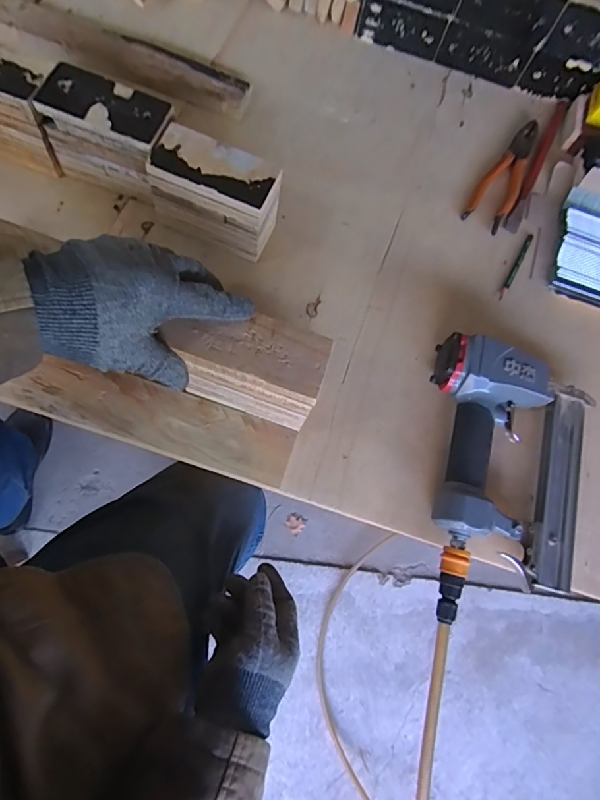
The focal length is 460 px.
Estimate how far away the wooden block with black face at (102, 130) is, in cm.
48.5
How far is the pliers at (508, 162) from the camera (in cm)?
59.9
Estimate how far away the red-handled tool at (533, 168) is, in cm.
61.2
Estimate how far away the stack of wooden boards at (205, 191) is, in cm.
48.8
